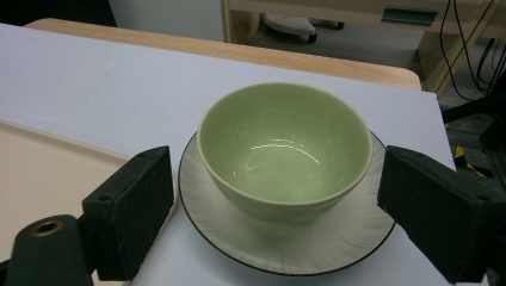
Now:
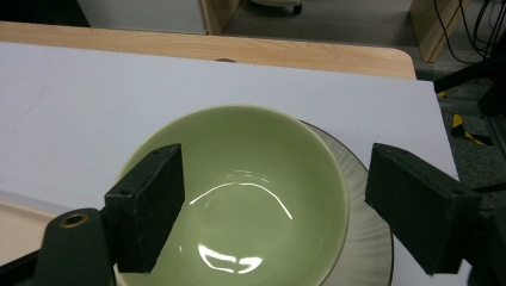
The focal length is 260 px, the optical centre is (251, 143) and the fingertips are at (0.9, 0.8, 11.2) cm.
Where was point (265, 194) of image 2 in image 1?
[301, 154]
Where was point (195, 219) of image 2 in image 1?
[242, 169]
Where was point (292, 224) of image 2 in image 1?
[324, 176]
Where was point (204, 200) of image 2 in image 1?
[250, 156]
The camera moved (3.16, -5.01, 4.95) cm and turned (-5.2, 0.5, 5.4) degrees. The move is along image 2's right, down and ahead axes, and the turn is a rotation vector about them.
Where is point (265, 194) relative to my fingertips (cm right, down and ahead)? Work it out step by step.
Match in image 1: (301, 154)
Lens distortion: small
With the camera's turn undone = (301, 154) rotated by (5.2, -0.5, -5.4) degrees = (298, 126)
Parallax in y = 126 - 194 = -68 px
Pixels from centre = 126 - 143 = -17 px
Depth = (focal length * move down - pixels from centre * move ahead) / parallax = (260 * (-5.01) - (-17) * 4.95) / (-68) = (-1302.6 - (-84.15)) / (-68) = -1218.45 / (-68) = 17.9 cm
Right of the camera = (x - centre x) * depth / focal length = (265 - 251) * 17.9 / 260 = 1.0 cm
Down from the camera = (y - centre y) * depth / focal length = (194 - 143) * 17.9 / 260 = 3.5 cm
Offset = (right, down, depth) - fingertips = (1.0, 3.5, 17.9) - (0.9, 0.8, 11.2) = (0.1, 2.7, 6.7) cm
Is that point where the fingertips would close? no
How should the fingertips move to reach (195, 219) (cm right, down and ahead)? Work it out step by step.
Match in image 1: (242, 169)
Lens distortion: small
With the camera's turn undone = (242, 169) rotated by (5.2, -0.5, -5.4) degrees = (241, 146)
Parallax in y = 146 - 219 = -73 px
Pixels from centre = 146 - 143 = 3 px
Depth = (focal length * move down - pixels from centre * move ahead) / parallax = (260 * (-5.01) - 3 * 4.95) / (-73) = (-1302.6 - 14.85) / (-73) = -1317.45 / (-73) = 18.0 cm
Right of the camera = (x - centre x) * depth / focal length = (195 - 251) * 18.0 / 260 = -3.9 cm
Down from the camera = (y - centre y) * depth / focal length = (219 - 143) * 18.0 / 260 = 5.3 cm
Offset = (right, down, depth) - fingertips = (-3.9, 5.3, 18.0) - (0.9, 0.8, 11.2) = (-4.8, 4.5, 6.8) cm
Is that point where the fingertips would close? no
